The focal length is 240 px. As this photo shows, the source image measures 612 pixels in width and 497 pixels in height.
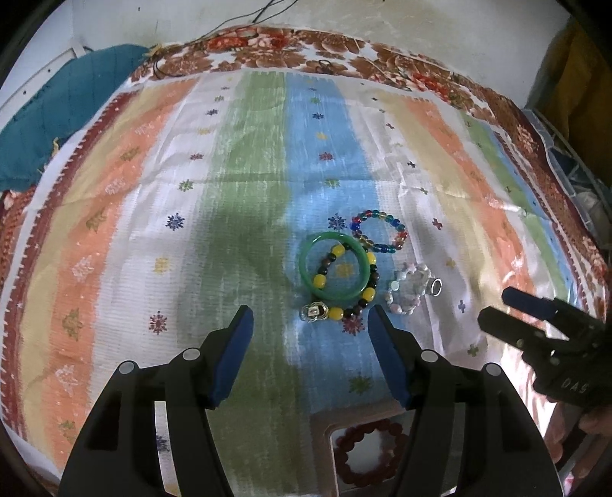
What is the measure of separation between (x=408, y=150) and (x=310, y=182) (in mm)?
207

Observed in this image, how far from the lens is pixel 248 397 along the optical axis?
0.164 metres

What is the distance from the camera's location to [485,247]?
286mm

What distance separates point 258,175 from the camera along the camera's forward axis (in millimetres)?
286

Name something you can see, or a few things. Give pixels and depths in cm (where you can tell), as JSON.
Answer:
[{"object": "yellow-and-dark beaded bracelet", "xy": [346, 304]}, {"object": "teal cushion", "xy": [57, 125]}, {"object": "striped cloth", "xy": [248, 191], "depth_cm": 27.2}, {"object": "metal tin", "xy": [325, 428], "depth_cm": 16.2}, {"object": "pale pink-white bead bracelet", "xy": [411, 289]}, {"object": "floral bedspread", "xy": [306, 42]}]

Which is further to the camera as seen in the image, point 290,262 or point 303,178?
point 303,178

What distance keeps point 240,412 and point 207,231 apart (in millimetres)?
185

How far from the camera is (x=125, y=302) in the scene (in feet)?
0.592

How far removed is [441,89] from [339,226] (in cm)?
73.7

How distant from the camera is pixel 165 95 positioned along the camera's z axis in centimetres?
36.9

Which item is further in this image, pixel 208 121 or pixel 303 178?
pixel 208 121

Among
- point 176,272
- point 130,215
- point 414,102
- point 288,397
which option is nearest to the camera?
point 288,397

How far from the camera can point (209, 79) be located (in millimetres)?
412

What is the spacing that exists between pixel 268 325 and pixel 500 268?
0.345m

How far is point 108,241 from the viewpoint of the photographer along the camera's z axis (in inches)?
8.07

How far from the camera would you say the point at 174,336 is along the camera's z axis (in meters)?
0.177

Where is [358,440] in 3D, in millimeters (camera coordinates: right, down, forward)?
(43, 167, 157)

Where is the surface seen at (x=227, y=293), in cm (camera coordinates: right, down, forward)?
(-7.8, 3.8, 20.8)
